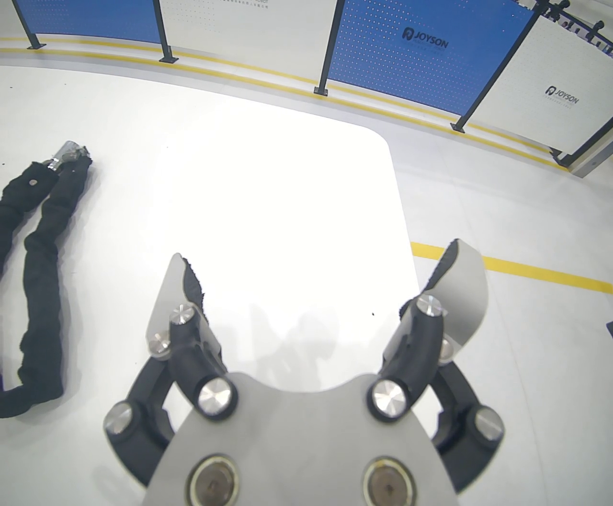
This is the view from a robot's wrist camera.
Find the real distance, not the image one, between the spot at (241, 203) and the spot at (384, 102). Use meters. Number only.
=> 2.46
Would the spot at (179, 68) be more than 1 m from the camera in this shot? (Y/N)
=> Y
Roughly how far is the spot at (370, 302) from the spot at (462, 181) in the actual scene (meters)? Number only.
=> 1.98
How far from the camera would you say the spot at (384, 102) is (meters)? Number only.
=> 2.17
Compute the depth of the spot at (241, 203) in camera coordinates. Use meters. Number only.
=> 0.27
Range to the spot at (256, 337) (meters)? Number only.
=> 0.20
